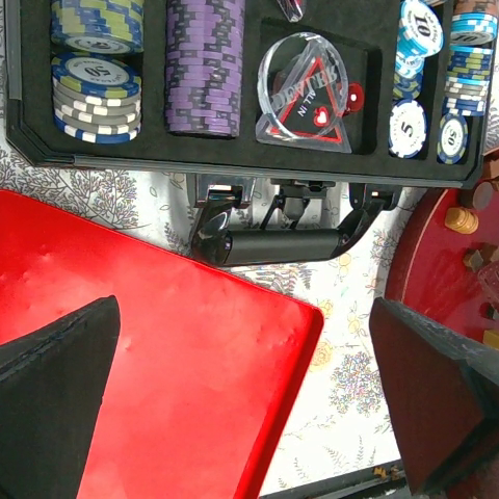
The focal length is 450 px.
What's the along-axis gap between the gripper tips and the poker chip case at <358, 25>?
Answer:
~0.200 metres
How far sideways must you move the gripper to be aligned with the poker chip case at <358, 25>?
Answer:
0.067 metres right
How much more must the gripper move forward for its fingers to be level with the round red plate at <431, 283>?
Answer:
~0.169 metres
To get my fingers lined up with the round red plate at <431, 283>, which way and how far do I move sideways?
Answer:
0.173 metres right
